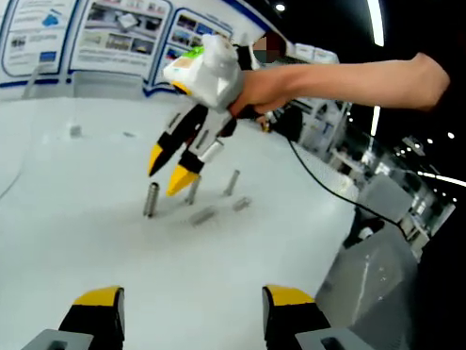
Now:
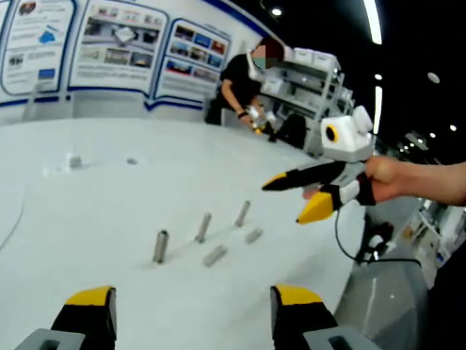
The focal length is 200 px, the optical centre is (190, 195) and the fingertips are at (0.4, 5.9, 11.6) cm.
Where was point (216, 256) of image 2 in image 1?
[203, 216]
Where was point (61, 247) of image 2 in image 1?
[56, 201]
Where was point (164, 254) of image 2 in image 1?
[154, 208]
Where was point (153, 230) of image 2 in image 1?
[145, 183]
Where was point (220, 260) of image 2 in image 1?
[207, 221]
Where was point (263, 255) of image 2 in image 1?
[250, 223]
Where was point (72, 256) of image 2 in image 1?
[65, 209]
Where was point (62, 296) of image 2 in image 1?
[53, 252]
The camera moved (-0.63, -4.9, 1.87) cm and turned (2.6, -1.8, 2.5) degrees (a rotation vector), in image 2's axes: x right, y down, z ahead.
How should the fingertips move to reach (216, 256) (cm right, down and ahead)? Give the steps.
Match in image 1: (203, 216)
Lens distortion: too large to triangulate
Depth by eye ≈ 31.0 cm
Right of the camera ≈ 4.2 cm
Down from the camera ≈ 9.8 cm
Offset = (right, down, depth) - fingertips = (4.2, 9.8, 31.0) - (0.4, 5.9, 11.6) = (3.8, 3.9, 19.4) cm
Between the fingers? no
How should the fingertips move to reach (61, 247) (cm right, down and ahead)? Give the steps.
Match in image 1: (56, 201)
Lens distortion: too large to triangulate
Depth by eye ≈ 24.8 cm
Right of the camera ≈ -19.3 cm
Down from the camera ≈ 7.9 cm
Offset = (right, down, depth) - fingertips = (-19.3, 7.9, 24.8) - (0.4, 5.9, 11.6) = (-19.7, 2.0, 13.2) cm
Between the fingers? no
